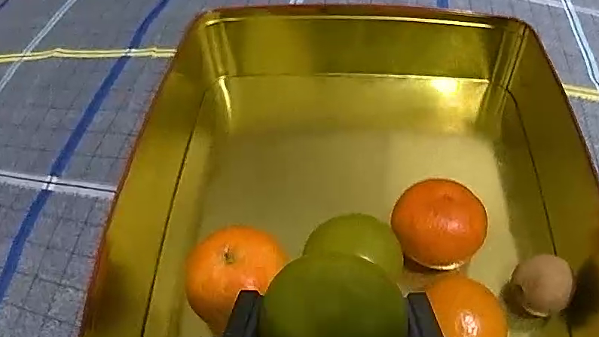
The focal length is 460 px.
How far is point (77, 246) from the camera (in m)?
0.199
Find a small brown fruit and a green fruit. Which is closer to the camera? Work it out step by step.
Small brown fruit: pixel (544, 283), depth ≈ 16.0 cm
Green fruit: pixel (334, 324), depth ≈ 9.7 cm
Depths: 9.7 < 16.0
Closer to the camera: green fruit
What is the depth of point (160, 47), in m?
0.286
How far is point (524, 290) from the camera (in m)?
0.165
